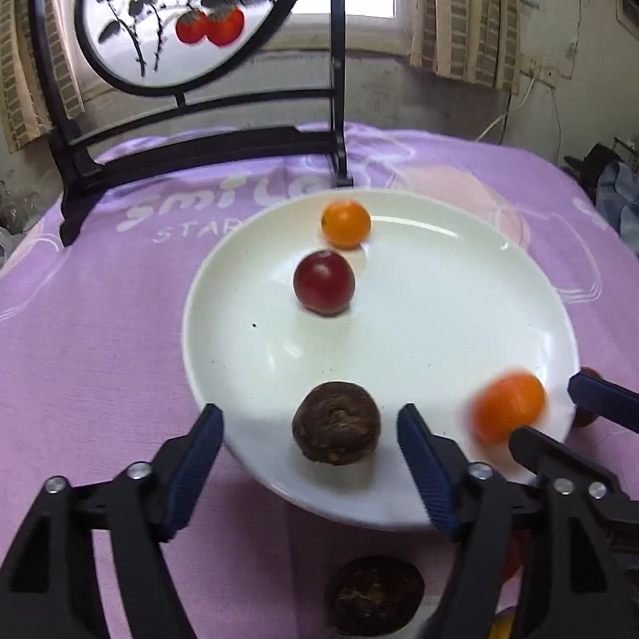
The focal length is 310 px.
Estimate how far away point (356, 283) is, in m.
0.218
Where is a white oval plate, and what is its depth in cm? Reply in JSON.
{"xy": [449, 308], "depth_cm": 20.4}
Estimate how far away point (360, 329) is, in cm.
19.6
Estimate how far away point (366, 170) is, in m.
0.336
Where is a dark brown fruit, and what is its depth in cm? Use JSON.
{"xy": [337, 422], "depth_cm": 13.6}
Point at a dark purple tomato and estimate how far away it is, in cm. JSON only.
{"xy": [323, 276], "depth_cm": 18.2}
